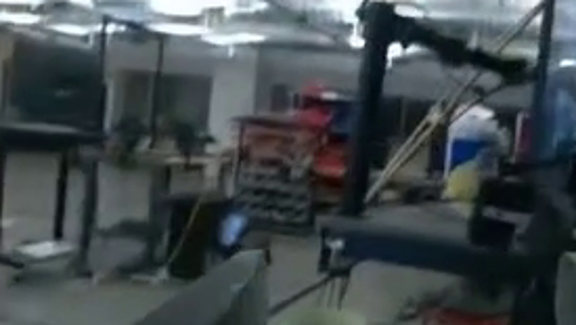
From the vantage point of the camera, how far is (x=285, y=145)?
401.7 centimetres

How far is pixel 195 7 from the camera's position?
491.4cm

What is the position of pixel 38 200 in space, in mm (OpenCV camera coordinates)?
(-1552, 238, 4428)

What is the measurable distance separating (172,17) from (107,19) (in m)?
0.445

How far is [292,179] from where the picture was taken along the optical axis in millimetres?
3975

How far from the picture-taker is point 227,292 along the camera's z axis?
9.0 cm

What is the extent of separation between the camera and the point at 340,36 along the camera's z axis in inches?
184.36

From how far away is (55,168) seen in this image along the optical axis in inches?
174.79

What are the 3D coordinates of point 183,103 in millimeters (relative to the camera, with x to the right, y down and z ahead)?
(-688, -393, 4647)

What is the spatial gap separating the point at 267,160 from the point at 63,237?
1.368m

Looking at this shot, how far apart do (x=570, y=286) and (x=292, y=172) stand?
388.0 centimetres

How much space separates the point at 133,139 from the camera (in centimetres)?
458.3

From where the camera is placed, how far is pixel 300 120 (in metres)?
4.099

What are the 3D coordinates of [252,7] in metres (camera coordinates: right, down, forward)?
(-0.239, -1.093, 4.845)

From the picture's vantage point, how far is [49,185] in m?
4.448
